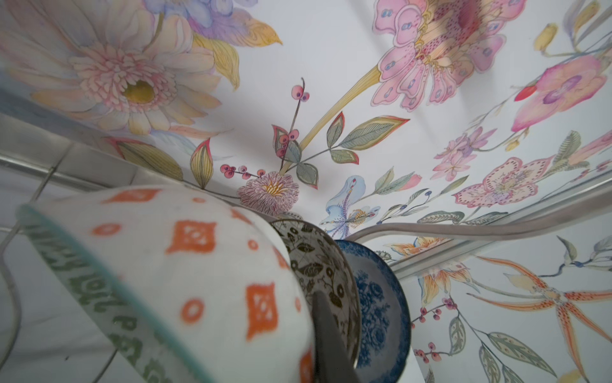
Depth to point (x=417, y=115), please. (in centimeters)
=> That's 25.5 centimeters.
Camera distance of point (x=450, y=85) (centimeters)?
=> Estimated at 23.3 centimeters.
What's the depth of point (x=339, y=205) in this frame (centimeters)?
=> The camera is 36.8 centimeters from point (x=339, y=205).
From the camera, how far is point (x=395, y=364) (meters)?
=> Its depth is about 0.162 meters.
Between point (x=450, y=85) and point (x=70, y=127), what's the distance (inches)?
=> They're about 14.5 inches apart.
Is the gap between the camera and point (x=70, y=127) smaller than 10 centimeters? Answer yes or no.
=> No
